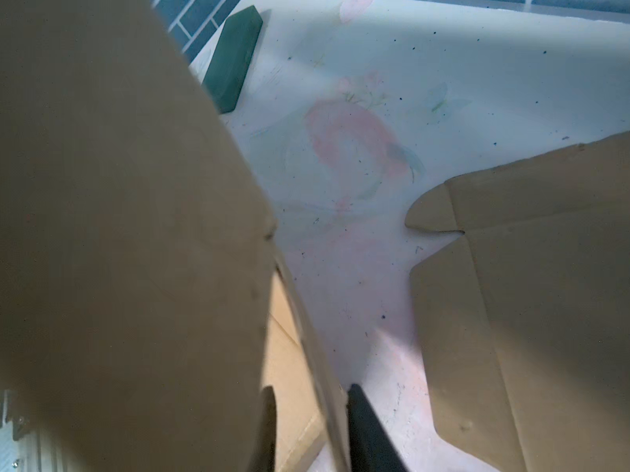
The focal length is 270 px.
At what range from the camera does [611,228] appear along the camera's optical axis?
188 mm

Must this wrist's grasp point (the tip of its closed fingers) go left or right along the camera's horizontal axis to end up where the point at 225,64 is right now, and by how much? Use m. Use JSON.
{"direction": "left", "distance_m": 0.145}

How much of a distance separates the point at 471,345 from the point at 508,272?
5.8 centimetres

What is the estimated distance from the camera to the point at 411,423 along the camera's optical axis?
193mm

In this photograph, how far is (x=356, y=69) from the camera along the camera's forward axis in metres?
0.356

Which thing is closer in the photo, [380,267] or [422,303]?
[422,303]

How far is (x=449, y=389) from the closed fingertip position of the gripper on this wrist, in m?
0.147

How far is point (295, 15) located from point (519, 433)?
0.574m

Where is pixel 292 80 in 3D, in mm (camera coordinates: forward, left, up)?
(403, 34, 214)

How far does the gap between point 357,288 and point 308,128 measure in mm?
210

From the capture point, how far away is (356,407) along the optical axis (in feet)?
0.259

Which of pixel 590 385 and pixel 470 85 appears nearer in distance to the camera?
pixel 590 385

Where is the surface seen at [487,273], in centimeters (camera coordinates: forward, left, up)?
(20.7, -13.1, -2.7)

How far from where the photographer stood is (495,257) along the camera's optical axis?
209 millimetres

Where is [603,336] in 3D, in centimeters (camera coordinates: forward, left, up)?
(16.9, -18.0, -5.9)

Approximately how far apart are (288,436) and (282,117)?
35.6 cm

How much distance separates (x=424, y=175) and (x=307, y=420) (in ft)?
0.765

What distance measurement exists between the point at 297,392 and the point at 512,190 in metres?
0.242

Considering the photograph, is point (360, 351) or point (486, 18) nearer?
point (360, 351)

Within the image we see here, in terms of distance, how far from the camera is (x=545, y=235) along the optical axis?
20.2 centimetres

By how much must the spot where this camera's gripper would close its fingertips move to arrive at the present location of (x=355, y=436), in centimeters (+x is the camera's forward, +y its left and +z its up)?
(-2.3, -1.4, 0.4)

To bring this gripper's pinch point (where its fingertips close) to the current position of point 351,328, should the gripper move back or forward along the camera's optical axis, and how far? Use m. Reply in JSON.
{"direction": "forward", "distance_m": 0.144}

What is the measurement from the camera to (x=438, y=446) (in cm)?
18.2

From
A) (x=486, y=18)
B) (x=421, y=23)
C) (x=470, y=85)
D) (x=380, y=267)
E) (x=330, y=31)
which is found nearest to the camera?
(x=380, y=267)

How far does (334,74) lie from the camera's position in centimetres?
37.1

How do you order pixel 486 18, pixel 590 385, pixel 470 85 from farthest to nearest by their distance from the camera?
1. pixel 486 18
2. pixel 470 85
3. pixel 590 385

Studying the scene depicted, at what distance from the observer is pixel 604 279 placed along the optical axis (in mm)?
179
